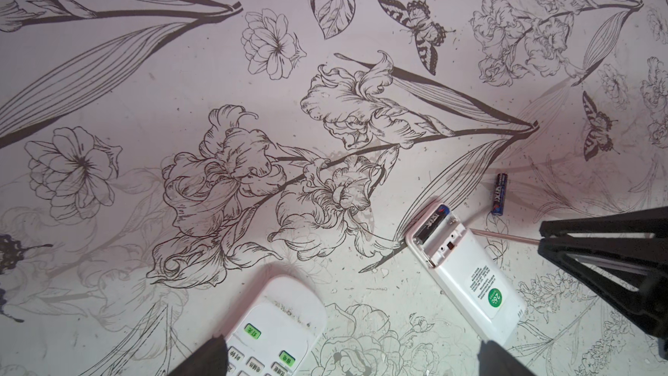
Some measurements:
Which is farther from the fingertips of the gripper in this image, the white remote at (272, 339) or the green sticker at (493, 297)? green sticker
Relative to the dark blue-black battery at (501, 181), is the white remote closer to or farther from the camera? closer
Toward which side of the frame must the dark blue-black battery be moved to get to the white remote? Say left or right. left
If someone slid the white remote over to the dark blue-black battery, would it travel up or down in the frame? up
